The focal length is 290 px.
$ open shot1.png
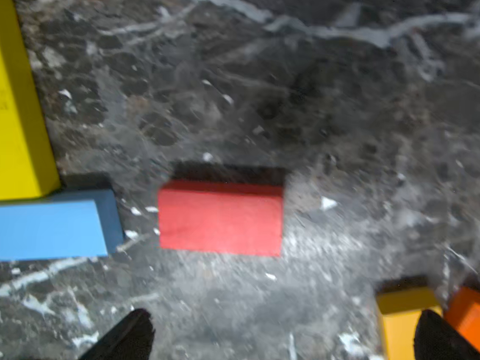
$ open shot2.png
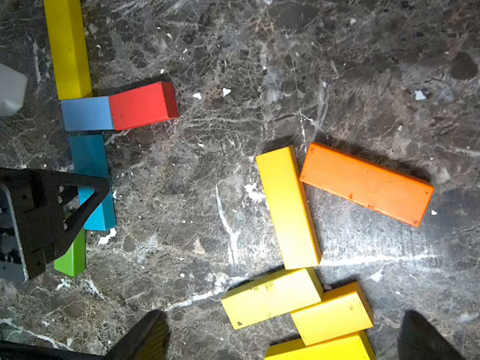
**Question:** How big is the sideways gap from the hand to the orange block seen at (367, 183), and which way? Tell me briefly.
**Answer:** Around 5.9 cm to the right.

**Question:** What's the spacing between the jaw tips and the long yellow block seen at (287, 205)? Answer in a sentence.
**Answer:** That's about 12.6 cm.

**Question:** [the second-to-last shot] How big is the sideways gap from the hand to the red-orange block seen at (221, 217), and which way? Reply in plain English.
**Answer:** For the red-orange block seen at (221, 217): 2.9 cm to the left.

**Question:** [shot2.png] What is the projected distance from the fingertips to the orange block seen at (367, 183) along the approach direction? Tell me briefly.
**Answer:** The orange block seen at (367, 183): 10.9 cm.

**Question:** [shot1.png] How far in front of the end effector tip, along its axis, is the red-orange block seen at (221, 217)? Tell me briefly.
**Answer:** About 4.6 cm.

